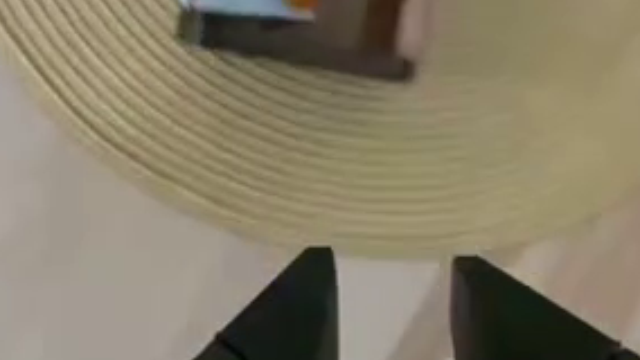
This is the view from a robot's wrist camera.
Seen from the camera, the spot at pixel [591, 217] lies at a depth of 30.3 cm.
In camera coordinates, the spot at pixel [418, 275] has a depth of 30.4 cm.
The distance from the camera to the spot at pixel [174, 145] comes out to 28.8 cm.
The distance from the camera to the spot at pixel [332, 349] is 8.7 cm.
In this image, the depth of the spot at pixel [183, 282] is roughly 30.1 cm.
In camera coordinates, the spot at pixel [605, 282] has a depth of 30.9 cm.
